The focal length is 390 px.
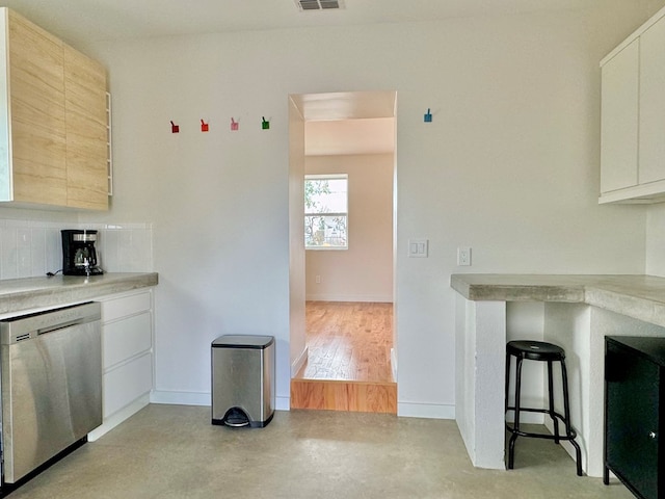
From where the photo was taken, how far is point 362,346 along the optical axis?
12.1ft

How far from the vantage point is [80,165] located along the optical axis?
250 cm

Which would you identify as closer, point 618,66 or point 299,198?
point 618,66

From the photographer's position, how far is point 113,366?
94.8 inches

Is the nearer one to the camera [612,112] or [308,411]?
[612,112]

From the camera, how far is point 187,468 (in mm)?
2020

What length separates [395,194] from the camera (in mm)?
2762

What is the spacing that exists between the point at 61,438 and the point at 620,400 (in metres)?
2.77

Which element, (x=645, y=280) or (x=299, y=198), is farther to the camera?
(x=299, y=198)

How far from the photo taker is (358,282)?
21.7 ft

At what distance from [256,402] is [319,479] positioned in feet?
2.30

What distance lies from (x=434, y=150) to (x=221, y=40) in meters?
1.68

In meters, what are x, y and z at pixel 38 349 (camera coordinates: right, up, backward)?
(-1.43, -0.49, -1.88)

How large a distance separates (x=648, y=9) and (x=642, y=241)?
4.68 ft

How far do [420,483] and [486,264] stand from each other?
136 centimetres

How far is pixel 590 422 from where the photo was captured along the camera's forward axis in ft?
6.39

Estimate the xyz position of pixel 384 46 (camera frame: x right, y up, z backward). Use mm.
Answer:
(351, 1360, -2584)

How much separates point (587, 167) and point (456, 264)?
1.01 meters

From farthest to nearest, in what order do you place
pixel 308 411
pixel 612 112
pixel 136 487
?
pixel 308 411 > pixel 612 112 > pixel 136 487

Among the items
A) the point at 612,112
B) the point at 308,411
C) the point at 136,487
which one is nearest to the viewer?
the point at 136,487

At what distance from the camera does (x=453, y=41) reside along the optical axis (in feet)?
8.30

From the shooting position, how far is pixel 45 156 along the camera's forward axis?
2219 millimetres

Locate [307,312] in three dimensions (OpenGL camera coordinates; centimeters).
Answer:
(-37, -91, -560)
